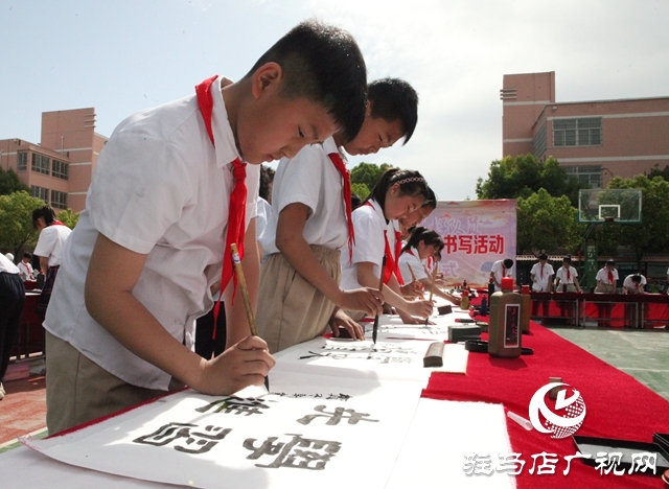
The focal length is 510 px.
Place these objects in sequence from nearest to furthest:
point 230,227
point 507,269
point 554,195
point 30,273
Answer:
point 230,227 → point 507,269 → point 30,273 → point 554,195

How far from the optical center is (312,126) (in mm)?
922

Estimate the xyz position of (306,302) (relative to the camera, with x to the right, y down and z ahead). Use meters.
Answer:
(-0.09, 0.18, 1.62)

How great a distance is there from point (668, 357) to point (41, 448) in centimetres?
657

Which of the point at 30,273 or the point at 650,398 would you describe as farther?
the point at 30,273

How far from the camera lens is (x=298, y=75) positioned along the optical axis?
2.95 ft

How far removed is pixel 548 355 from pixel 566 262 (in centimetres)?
1073

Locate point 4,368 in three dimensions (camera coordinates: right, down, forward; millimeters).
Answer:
(-2318, 870, 3617)

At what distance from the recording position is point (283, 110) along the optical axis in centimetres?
90

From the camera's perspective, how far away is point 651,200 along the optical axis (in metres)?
23.1

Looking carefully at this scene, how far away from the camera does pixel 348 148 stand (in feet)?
6.02

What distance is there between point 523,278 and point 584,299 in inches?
463

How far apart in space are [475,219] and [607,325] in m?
3.20

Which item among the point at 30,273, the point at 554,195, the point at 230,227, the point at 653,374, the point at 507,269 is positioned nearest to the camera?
the point at 230,227

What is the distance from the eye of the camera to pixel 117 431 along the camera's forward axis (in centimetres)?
74

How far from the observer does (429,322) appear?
2592mm

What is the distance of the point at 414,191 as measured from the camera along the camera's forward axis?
2562mm

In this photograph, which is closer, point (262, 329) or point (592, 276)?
point (262, 329)

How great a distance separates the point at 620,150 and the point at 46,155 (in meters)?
34.7

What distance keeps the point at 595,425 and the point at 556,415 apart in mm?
66

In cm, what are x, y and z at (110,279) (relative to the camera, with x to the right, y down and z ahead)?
(-34, 5, 79)

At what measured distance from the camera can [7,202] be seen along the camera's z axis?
979 inches

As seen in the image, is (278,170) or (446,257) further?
(446,257)
